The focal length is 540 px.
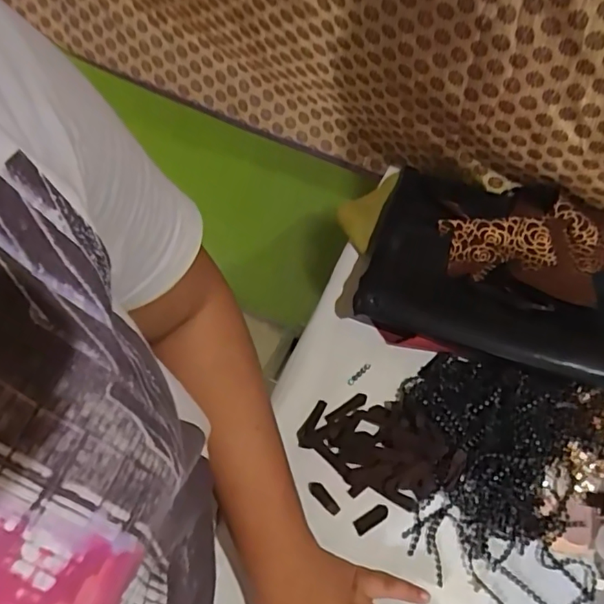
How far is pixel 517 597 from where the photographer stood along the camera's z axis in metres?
0.427

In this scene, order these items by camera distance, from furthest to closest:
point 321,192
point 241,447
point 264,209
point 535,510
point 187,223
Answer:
point 264,209 → point 321,192 → point 535,510 → point 241,447 → point 187,223

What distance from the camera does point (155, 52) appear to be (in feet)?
2.432

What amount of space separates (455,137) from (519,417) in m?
0.311

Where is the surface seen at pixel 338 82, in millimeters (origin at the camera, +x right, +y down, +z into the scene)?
(43, -254, 624)

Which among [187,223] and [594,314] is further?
[594,314]

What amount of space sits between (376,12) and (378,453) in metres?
0.403

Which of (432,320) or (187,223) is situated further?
(432,320)

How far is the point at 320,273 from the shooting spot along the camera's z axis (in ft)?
3.334

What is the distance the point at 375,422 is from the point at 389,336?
0.088 m

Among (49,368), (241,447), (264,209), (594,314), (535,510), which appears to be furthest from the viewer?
(264,209)

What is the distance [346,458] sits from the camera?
468 millimetres

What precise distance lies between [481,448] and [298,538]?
175 millimetres

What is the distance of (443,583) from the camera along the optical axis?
1.406 ft

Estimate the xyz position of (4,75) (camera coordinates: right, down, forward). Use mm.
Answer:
(-100, -76, 181)

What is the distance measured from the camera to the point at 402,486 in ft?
1.495

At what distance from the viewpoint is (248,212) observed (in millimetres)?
997

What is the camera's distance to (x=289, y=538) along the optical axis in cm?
38.7

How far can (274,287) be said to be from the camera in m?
1.095

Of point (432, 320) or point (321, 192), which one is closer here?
point (432, 320)

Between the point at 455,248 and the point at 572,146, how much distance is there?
0.492ft

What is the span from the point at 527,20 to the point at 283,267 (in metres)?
0.667

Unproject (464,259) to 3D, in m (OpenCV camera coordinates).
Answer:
(0.161, -0.043, 0.536)
